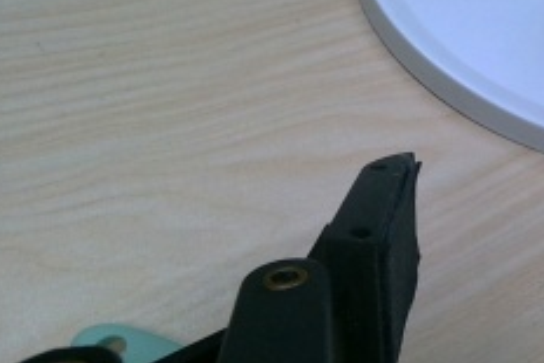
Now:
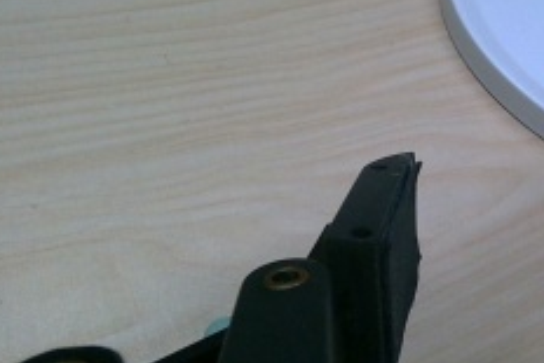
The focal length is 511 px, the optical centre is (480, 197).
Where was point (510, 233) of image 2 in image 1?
[423, 214]
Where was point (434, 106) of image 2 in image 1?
[344, 85]
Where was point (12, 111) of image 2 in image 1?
out of view
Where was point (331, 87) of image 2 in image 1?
[229, 71]
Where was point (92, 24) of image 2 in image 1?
out of view
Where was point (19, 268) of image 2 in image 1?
out of view
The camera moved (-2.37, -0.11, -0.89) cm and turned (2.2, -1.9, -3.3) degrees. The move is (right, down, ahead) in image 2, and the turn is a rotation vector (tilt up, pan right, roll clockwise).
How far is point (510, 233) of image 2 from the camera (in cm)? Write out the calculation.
Match in image 1: (423, 214)
Lens distortion: small
Corrected for the turn = (423, 214) rotated by (-2.2, 1.9, 3.3) degrees = (439, 231)
Disparity in x = 439 − 510 = -71 px
Pixels from centre = 439 − 480 = -41 px
Depth = (focal length × move right − pixels from centre × move ahead) / disparity = (511 × (-2.37) − (-41) × (-0.89)) / (-71) = (-1211.07 − 36.49) / (-71) = -1247.56 / (-71) = 17.6 cm
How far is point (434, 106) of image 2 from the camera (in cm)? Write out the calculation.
Match in image 1: (344, 85)
Lens distortion: small
Corrected for the turn = (344, 85) rotated by (-2.2, 1.9, 3.3) degrees = (369, 99)
Disparity in x = 369 − 434 = -65 px
Pixels from centre = 369 − 480 = -111 px
Depth = (focal length × move right − pixels from centre × move ahead) / disparity = (511 × (-2.37) − (-111) × (-0.89)) / (-65) = (-1211.07 − 98.79) / (-65) = -1309.86 / (-65) = 20.2 cm
